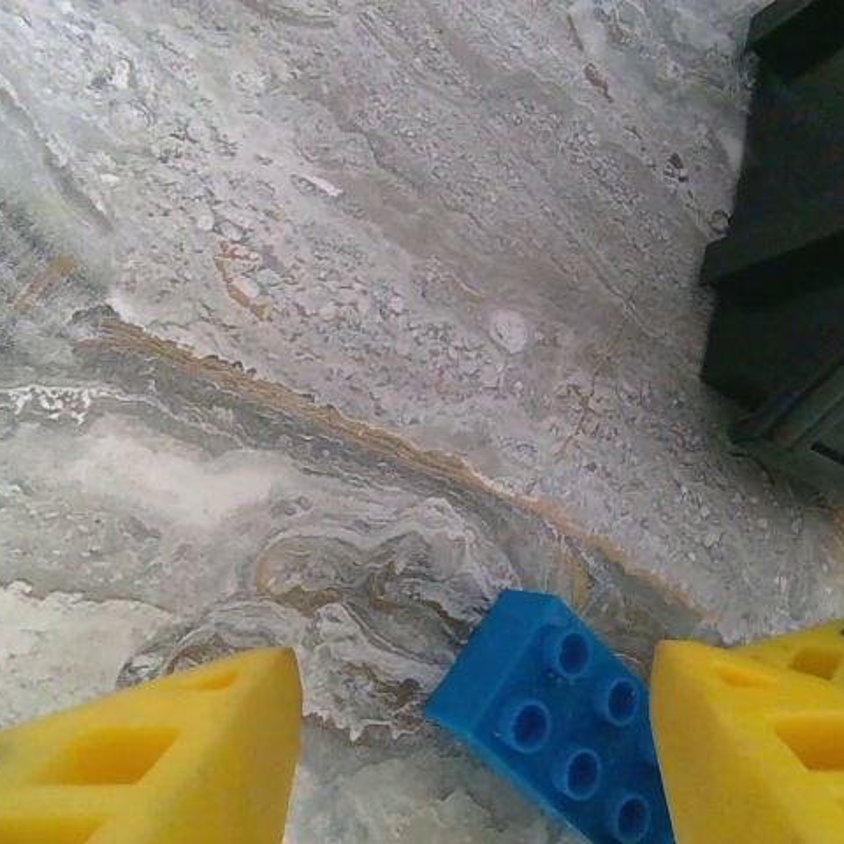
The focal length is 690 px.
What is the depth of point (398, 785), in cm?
13.7
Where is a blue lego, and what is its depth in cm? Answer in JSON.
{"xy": [537, 695], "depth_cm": 13.3}
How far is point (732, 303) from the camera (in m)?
0.196
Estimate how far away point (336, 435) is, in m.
0.141
